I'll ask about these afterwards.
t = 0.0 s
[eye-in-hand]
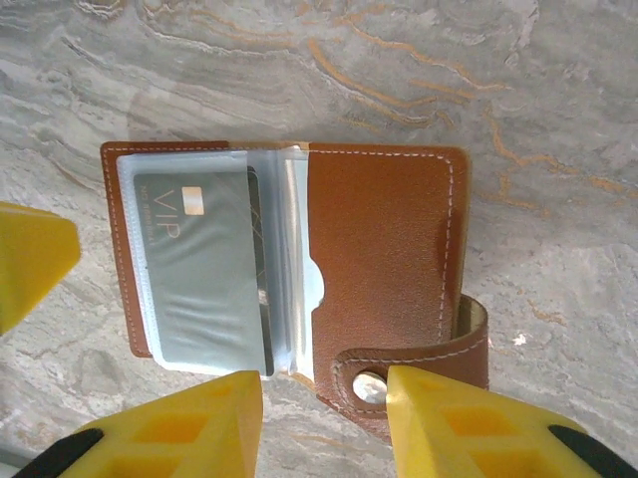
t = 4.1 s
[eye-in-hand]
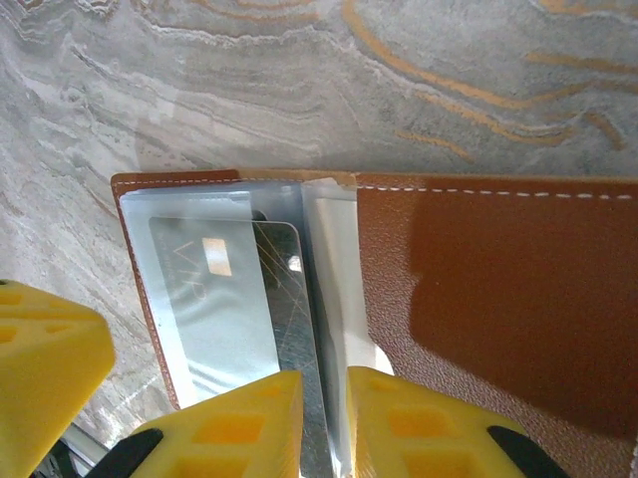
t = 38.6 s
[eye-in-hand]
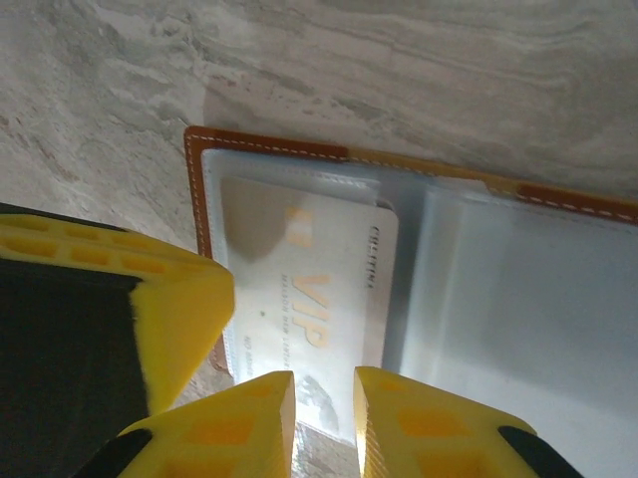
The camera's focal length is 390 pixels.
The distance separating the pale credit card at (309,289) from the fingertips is 36 mm.
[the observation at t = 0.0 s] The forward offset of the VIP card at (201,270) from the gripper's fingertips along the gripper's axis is 70 mm.
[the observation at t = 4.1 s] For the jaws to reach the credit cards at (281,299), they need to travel 11 mm to the left, 12 mm up and 20 mm forward.
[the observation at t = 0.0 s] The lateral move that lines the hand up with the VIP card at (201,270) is 50 mm to the left.
